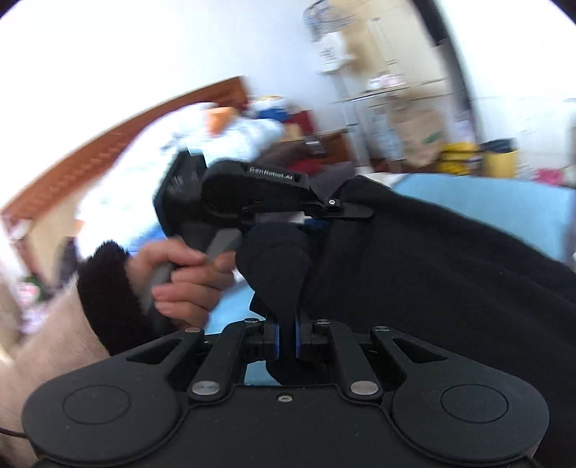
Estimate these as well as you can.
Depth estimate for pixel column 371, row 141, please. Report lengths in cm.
187.2 cm
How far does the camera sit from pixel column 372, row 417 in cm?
4.7 cm
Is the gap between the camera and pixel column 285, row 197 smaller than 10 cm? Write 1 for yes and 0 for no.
0
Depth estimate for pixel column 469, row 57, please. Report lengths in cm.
103.1 cm
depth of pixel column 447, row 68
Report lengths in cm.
124.3 cm
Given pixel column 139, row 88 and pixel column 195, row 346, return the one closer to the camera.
pixel column 195, row 346
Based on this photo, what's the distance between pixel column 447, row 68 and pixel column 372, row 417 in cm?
204.4 cm
